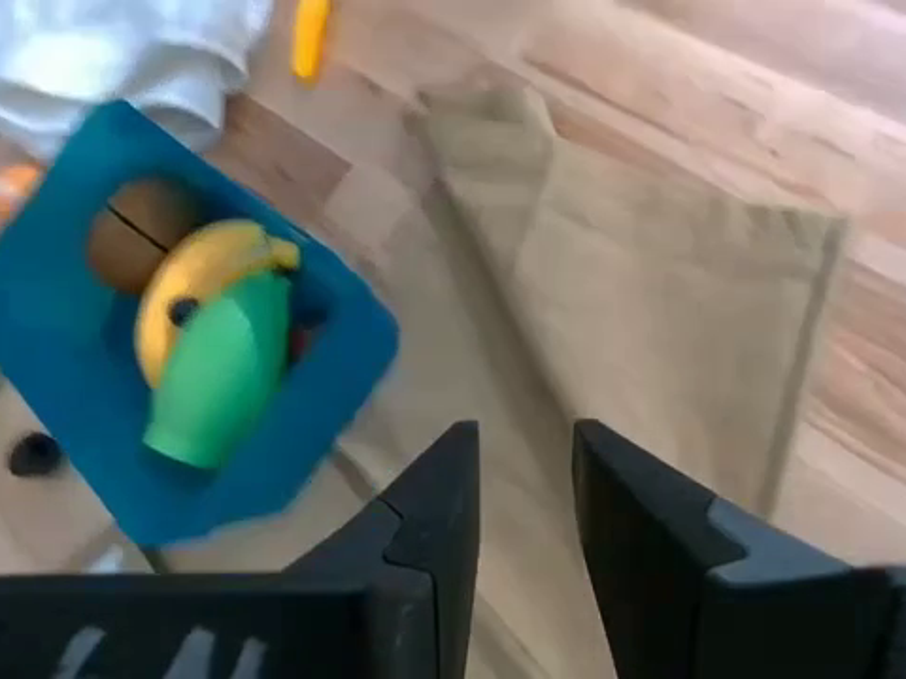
Question: Which of these is nearer to the robot's fingertips: the tan cloth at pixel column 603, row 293 or the banana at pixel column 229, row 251?
Answer: the tan cloth

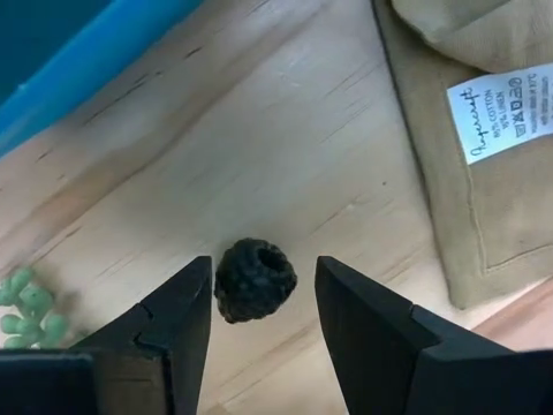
Question: Which of these is nearer to the robot's fingertips: the dark bumpy berry or the tan cloth at pixel column 516, row 205?
Answer: the dark bumpy berry

